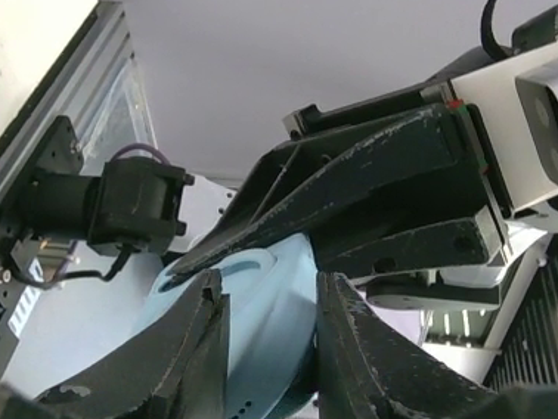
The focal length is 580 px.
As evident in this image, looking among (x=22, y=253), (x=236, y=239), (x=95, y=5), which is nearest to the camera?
(x=236, y=239)

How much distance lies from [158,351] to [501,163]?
7.73 inches

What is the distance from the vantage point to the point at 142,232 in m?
0.511

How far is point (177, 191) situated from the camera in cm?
54.1

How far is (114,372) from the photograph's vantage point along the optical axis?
80 millimetres

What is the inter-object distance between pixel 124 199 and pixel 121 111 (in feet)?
0.800

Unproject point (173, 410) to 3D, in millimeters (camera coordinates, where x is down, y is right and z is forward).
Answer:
(24, -13, 68)

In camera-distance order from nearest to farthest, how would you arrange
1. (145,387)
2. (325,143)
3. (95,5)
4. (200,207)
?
(145,387)
(325,143)
(200,207)
(95,5)

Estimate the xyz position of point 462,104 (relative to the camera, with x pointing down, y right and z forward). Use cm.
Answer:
(-4.3, 7.5, 23.5)

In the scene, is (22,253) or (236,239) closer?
(236,239)

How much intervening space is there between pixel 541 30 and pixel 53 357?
533mm

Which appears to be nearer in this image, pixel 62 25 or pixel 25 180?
pixel 25 180

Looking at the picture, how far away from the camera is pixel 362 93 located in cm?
79.2

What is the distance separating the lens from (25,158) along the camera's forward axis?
1.683ft

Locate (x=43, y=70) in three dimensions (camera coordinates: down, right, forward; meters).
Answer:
(-0.129, -0.218, 0.532)

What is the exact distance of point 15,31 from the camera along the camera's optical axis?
18.84 inches

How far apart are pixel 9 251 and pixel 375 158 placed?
0.364 m

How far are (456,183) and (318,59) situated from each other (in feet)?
1.800

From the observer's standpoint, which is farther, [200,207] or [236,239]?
[200,207]

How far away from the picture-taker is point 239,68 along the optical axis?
30.99 inches

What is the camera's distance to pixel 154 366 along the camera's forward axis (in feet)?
0.272

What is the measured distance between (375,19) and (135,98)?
0.328m

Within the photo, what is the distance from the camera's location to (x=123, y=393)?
0.233ft
